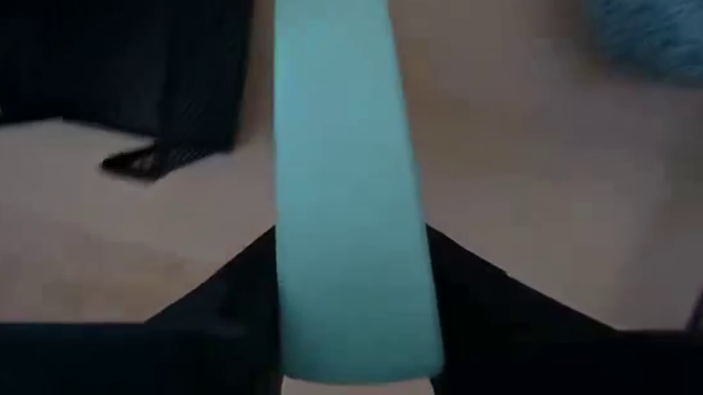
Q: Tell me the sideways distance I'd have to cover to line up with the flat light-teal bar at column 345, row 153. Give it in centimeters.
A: Left by 0.3cm.
